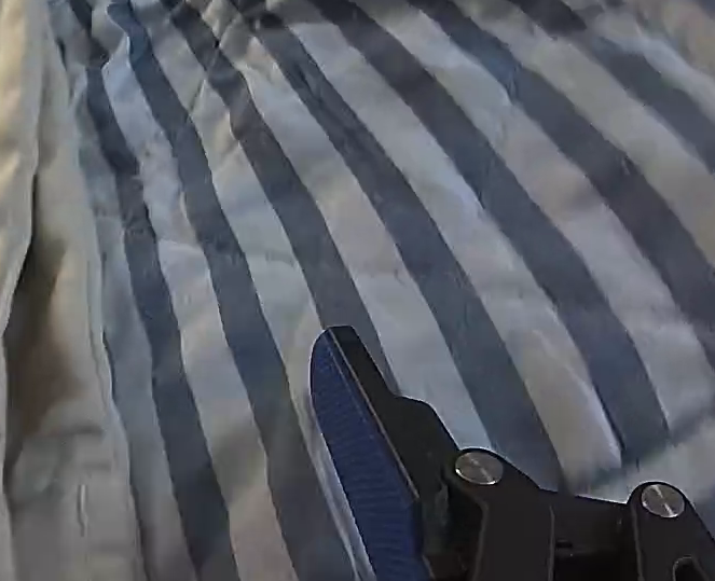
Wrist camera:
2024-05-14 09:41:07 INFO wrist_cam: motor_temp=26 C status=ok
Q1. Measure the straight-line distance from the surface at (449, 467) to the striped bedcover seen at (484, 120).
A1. 0.088 m

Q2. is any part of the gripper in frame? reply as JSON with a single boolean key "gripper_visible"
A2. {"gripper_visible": true}

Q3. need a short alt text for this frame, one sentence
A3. A black gripper finger with a blue pad in front of rumpled striped fabric.

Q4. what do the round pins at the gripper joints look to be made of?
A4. shiny metal

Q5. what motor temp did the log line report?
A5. 26 C

